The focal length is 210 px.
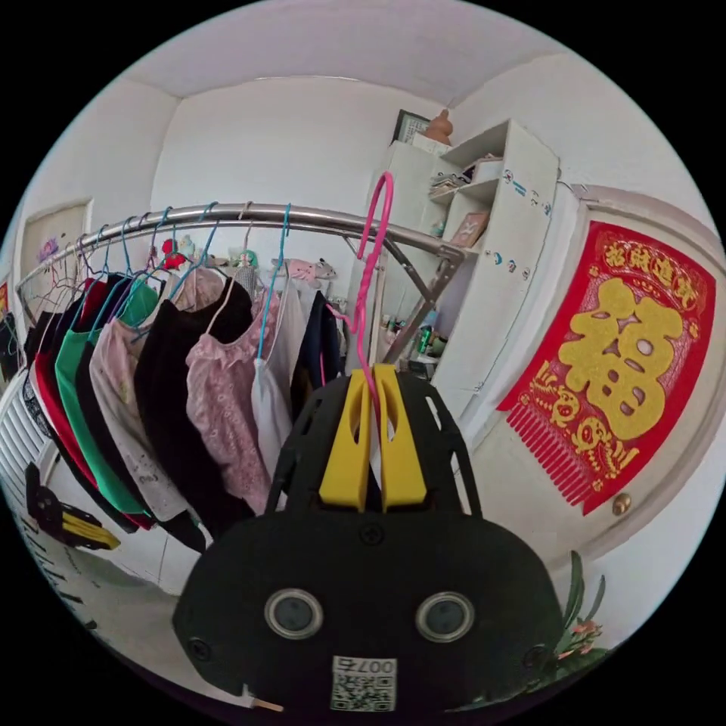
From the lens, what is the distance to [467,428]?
3.343ft

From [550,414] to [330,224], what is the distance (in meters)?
0.967

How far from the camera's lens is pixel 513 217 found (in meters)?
0.562

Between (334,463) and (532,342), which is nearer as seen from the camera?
(334,463)

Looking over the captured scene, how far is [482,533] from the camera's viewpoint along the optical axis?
41 millimetres

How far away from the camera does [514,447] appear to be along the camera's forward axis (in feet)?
2.631

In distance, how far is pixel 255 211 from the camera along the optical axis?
0.243m

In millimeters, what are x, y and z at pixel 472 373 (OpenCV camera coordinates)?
(502, 12, 917)

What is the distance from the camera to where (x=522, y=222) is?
1.862ft

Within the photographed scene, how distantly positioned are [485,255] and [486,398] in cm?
63.8

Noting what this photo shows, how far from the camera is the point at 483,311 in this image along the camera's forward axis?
2.530 ft

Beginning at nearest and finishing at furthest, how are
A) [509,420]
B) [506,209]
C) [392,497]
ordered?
[392,497] → [506,209] → [509,420]

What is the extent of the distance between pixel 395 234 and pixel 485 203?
2.988 feet

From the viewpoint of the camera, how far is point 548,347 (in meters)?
0.680

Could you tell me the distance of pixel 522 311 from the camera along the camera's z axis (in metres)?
0.752

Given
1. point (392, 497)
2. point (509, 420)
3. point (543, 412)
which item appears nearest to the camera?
point (392, 497)

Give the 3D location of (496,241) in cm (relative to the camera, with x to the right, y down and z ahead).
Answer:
(49.5, -48.3, 62.0)

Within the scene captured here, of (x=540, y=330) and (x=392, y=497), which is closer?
(x=392, y=497)

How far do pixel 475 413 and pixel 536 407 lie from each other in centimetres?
31.5

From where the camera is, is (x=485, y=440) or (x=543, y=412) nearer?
(x=543, y=412)

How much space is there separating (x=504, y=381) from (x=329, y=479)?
1054 mm

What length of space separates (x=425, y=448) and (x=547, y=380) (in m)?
0.948

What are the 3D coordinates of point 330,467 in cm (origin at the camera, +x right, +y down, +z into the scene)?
(-1.2, 3.3, 6.7)
